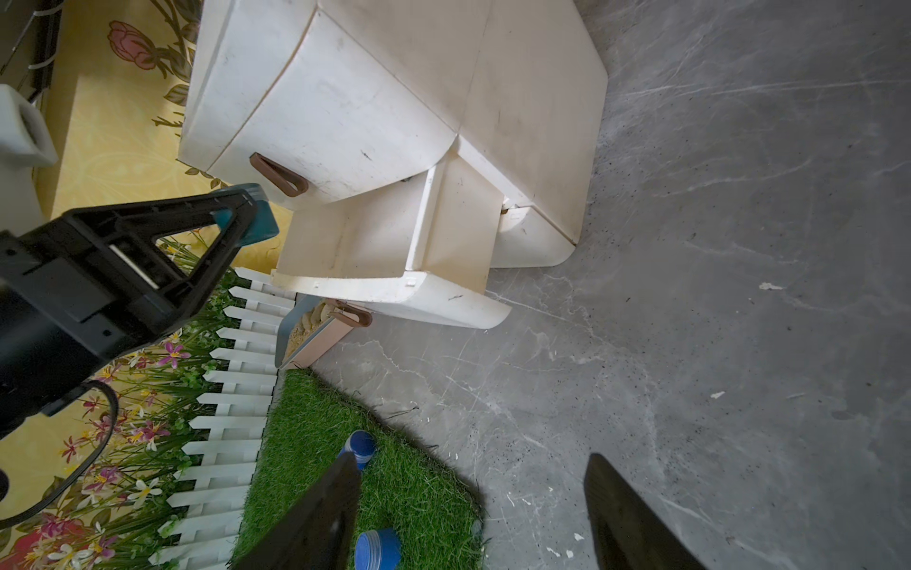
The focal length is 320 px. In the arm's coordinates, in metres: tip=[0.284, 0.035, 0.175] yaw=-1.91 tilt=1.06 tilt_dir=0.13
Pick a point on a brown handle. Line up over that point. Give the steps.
Brown handle: pixel (286, 179)
Where the gripper would land: (627, 456)
Gap right in the image ≈ -0.142 m
Gap up in the image ≈ 0.163 m
Image right, in the arm's axes = (cos(yaw), sin(yaw)) = (cos(-1.91), sin(-1.91)) = (-0.333, -0.943)
Image up, in the arm's axes = (-sin(yaw), cos(yaw)) = (0.943, -0.333)
Move = gap right * image right + gap up * image up = -0.142 * (-0.333, -0.943) + 0.163 * (0.943, -0.333) = (0.201, 0.080) m
Target = tip + move = (0.284, 0.035) + (0.201, 0.080) = (0.485, 0.115) m
Length of the move = sqrt(0.201^2 + 0.080^2) = 0.216 m
Lined up before moving (within 0.02 m)? 0.216 >= 0.02, so no
